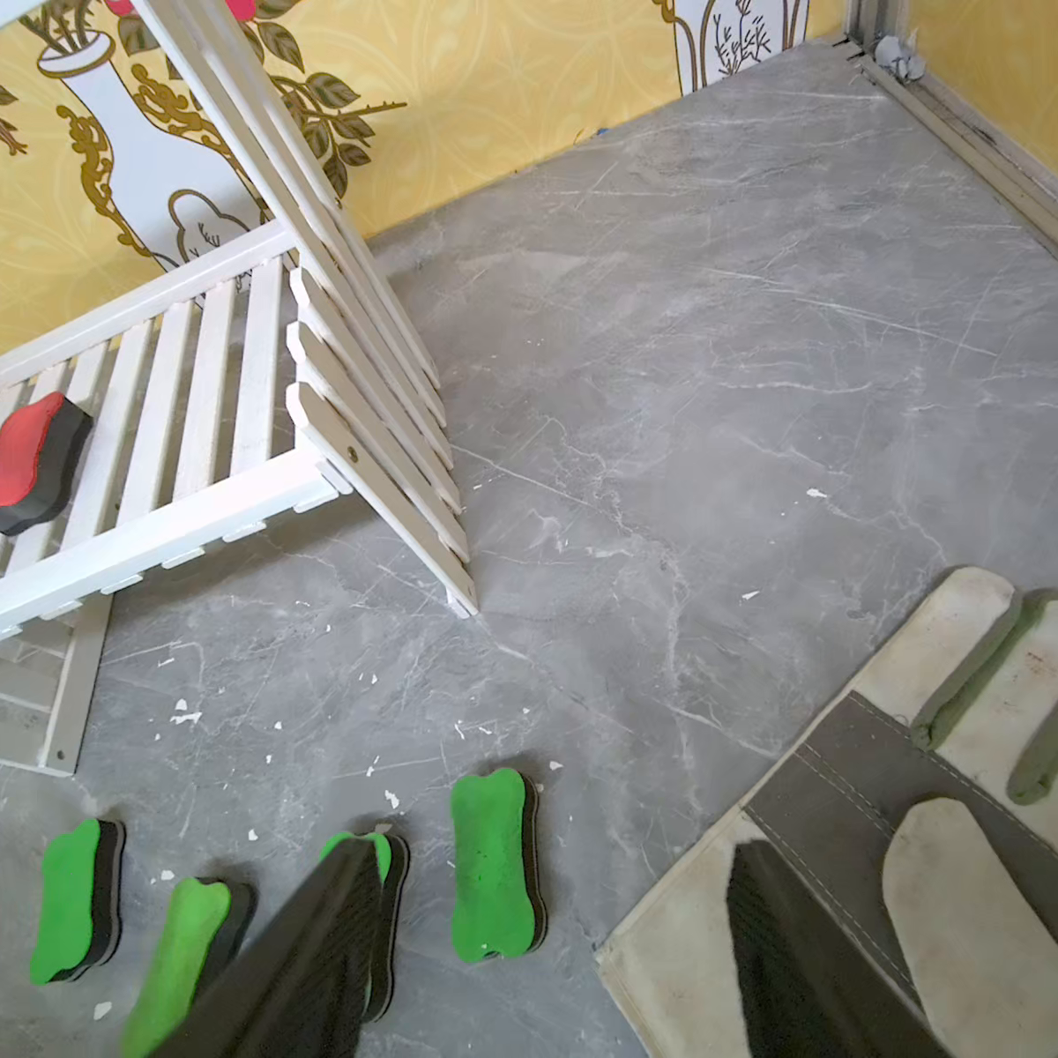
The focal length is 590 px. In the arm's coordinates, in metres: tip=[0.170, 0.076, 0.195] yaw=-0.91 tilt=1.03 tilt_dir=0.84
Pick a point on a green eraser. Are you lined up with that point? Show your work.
Green eraser: pixel (497, 901)
Where the gripper would land if lowered straight down: (668, 901)
Gap right in the image ≈ -0.071 m
Gap up in the image ≈ 0.000 m
Image right, in the arm's axes = (cos(yaw), sin(yaw)) = (cos(-0.91), sin(-0.91)) = (0.614, -0.790)
Image up, in the arm's axes = (-sin(yaw), cos(yaw)) = (0.790, 0.614)
Move = gap right · image right + gap up · image up = -0.071 · (0.614, -0.790) + 0.000 · (0.790, 0.614) = (-0.044, 0.056) m
New position = tip + move = (0.170, 0.076) + (-0.044, 0.056) = (0.126, 0.132) m
Distance to move = √((-0.044)² + 0.056²) = 0.071 m
Lined up (within 0.02 m)? 0.071 ≥ 0.02, so no
